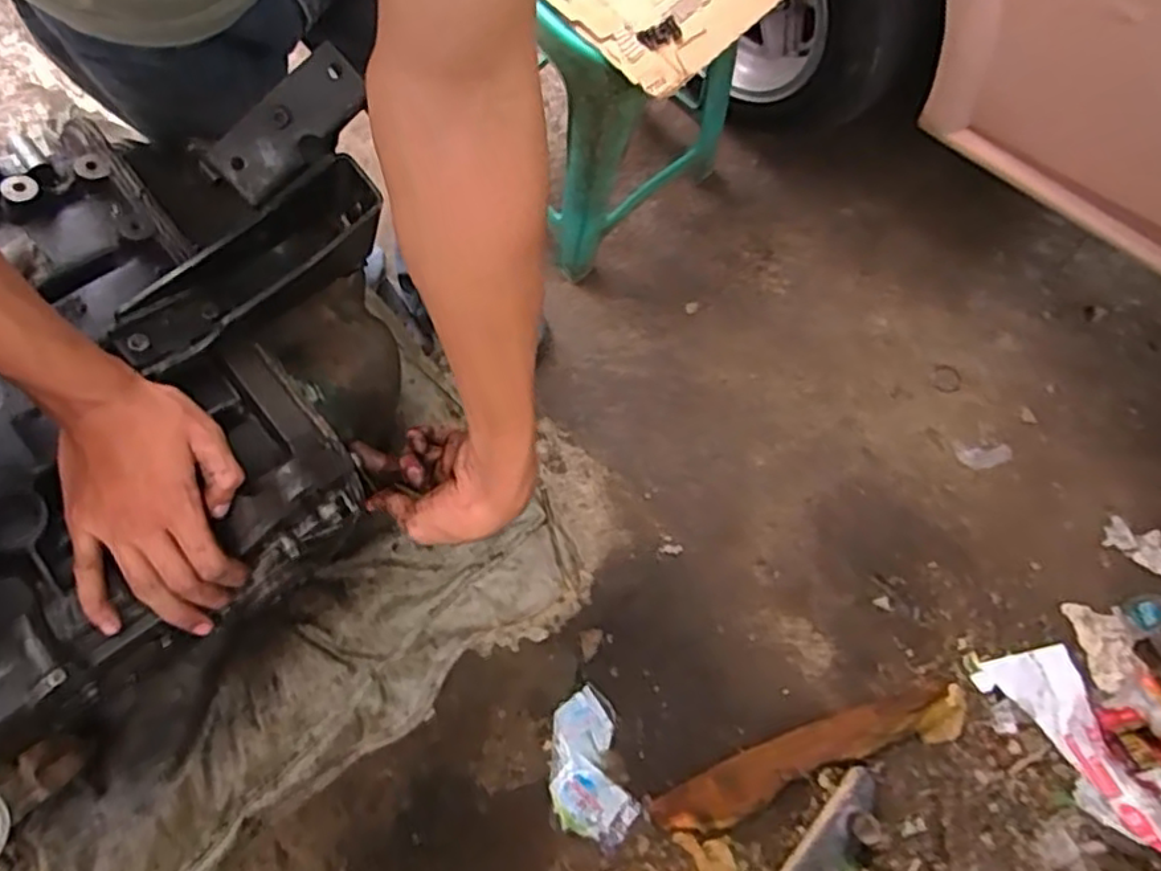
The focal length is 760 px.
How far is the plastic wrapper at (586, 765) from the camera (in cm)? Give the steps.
Edge pixels: (568, 699), (612, 848)
True size ≈ 21.4 cm
Apparent size = √((612 - 568)² + (848 - 699)²) = 155 px
Distance = focal length × true size / apparent size = 760 × 21.4 / 155 = 104.9 cm
